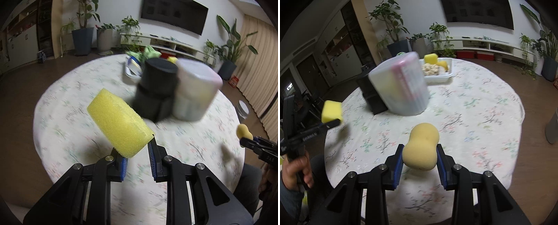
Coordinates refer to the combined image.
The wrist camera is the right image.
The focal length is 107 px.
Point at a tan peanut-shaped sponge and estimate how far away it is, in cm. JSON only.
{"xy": [424, 147], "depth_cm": 10.0}
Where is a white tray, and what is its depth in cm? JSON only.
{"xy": [437, 79], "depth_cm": 29.7}
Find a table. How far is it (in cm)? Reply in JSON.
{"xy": [480, 112], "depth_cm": 20.3}
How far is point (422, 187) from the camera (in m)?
0.14
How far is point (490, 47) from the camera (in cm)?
124.0
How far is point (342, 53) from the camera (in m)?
2.06
